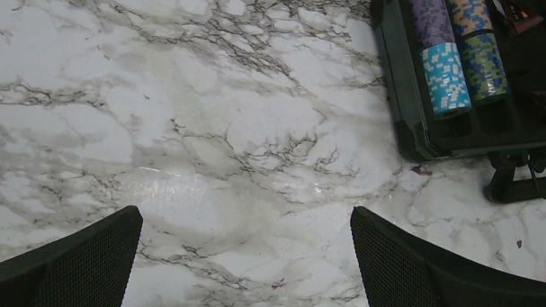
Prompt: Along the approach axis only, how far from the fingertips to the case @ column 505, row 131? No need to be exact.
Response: 19 cm

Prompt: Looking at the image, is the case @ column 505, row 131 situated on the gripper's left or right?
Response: Right

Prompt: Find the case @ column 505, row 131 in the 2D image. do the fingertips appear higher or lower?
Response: Lower

